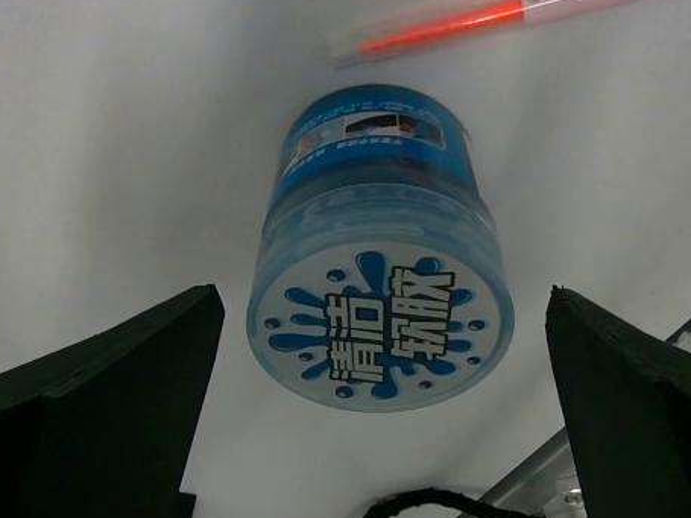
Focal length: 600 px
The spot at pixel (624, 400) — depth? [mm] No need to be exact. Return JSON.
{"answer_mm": 94}
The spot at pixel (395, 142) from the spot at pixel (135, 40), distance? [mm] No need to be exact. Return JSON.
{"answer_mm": 80}
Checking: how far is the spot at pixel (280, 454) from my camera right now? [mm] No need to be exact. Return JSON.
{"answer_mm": 309}
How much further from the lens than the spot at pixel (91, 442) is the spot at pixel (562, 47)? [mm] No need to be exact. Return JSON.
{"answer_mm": 68}
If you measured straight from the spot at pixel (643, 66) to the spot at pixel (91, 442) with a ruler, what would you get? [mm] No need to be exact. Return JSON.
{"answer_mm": 168}
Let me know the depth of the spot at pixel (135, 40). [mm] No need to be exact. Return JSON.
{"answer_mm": 169}
